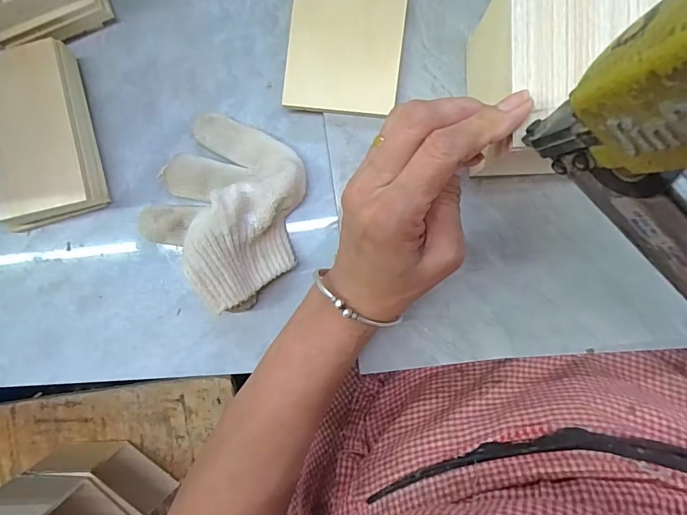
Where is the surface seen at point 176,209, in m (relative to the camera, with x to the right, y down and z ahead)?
(-0.120, -0.035, 0.298)

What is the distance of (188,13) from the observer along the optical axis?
0.297 metres

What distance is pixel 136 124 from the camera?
301 mm

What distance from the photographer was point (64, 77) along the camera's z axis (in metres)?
0.274

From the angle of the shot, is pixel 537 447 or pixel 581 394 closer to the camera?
pixel 537 447

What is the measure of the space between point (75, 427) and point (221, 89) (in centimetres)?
51.6

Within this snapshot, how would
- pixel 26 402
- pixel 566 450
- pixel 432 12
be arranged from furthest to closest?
1. pixel 26 402
2. pixel 432 12
3. pixel 566 450

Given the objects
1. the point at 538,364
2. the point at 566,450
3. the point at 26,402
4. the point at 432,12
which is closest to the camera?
the point at 566,450

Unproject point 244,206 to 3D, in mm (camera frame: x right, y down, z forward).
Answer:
(-63, -32, 266)

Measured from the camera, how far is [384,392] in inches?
13.42

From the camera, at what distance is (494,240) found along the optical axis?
0.939 ft

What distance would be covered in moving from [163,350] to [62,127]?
0.165 meters

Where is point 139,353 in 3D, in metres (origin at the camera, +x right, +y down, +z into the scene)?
(-0.151, 0.071, 0.306)

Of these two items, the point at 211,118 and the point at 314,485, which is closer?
the point at 211,118

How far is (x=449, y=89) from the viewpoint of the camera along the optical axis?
0.942 feet

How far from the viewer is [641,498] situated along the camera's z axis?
0.756 feet

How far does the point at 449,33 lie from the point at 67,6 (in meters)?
0.251

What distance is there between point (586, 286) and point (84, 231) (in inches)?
13.84

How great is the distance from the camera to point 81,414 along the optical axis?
55.7cm

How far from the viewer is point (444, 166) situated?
19.2 cm

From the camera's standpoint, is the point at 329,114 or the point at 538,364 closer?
the point at 329,114

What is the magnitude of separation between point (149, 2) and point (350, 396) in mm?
336

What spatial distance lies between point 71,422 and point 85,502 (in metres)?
0.147
